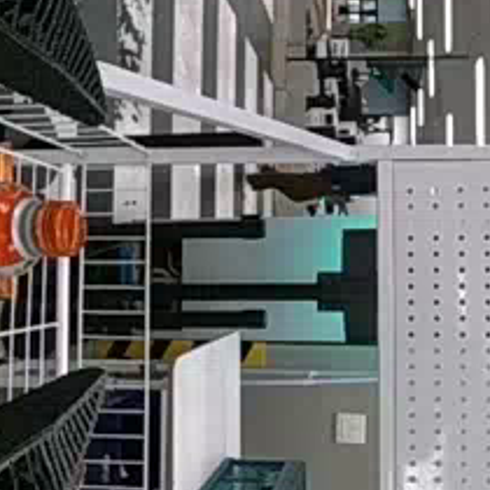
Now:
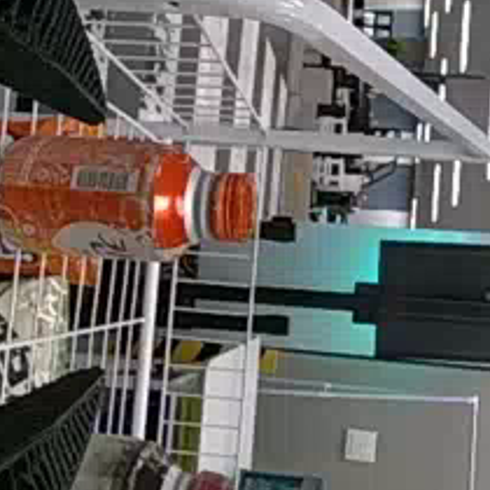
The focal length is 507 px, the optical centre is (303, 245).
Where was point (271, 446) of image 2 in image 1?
[266, 435]
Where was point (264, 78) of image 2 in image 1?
[246, 76]
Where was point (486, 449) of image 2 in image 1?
hidden
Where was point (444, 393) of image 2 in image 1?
hidden
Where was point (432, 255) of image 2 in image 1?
hidden
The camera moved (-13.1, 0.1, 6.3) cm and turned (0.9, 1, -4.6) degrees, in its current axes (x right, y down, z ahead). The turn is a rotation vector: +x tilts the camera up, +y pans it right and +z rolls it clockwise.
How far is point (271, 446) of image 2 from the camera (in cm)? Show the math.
In image 1: (266, 435)
Lens distortion: small
Corrected for the turn = (266, 435) rotated by (-0.9, -1, 4.6) degrees = (241, 440)
Parallax in x = 241 - 271 = -30 px
Pixels from centre = 241 - 303 = -62 px
Depth = (focal length * move right - pixels from centre * move ahead) / parallax = (507 * (-13.1) - (-62) * 6.3) / (-30) = (-6641.7 - (-390.6)) / (-30) = -6251.1 / (-30) = 208.4 cm
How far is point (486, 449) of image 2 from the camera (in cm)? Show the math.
In image 1: hidden, so can't triangulate
Depth by eye ≈ 196.2 cm
